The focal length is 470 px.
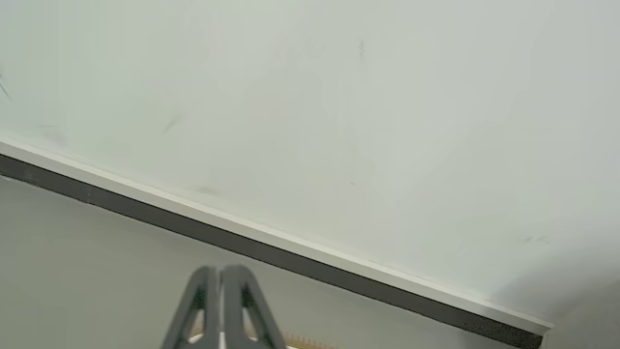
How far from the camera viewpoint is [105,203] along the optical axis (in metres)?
0.73

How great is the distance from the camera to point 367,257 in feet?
2.62

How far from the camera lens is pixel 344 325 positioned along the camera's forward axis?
0.76m

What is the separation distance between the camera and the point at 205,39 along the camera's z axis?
24.11 inches

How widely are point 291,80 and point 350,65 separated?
75 mm

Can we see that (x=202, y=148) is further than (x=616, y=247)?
No

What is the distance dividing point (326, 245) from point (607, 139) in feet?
1.29

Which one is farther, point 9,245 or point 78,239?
point 78,239

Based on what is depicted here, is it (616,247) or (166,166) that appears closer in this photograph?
(166,166)

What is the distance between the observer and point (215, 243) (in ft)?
2.54

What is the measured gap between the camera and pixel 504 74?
25.55 inches

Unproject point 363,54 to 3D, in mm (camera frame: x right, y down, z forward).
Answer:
(62, -145, 631)

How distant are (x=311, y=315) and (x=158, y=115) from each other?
1.274ft

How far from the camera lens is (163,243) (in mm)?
732

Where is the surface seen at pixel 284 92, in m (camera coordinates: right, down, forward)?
(-0.035, -0.108, 0.652)

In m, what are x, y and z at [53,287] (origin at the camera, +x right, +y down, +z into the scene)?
(-0.343, 0.150, 0.572)

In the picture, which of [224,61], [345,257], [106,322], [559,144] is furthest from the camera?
[345,257]

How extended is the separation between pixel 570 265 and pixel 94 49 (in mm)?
778

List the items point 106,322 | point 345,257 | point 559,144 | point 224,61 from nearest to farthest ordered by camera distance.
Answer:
1. point 106,322
2. point 224,61
3. point 559,144
4. point 345,257

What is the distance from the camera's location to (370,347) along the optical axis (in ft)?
2.43

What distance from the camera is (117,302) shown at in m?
0.60

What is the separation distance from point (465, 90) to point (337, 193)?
21.5 cm

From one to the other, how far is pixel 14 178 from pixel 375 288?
25.00 inches
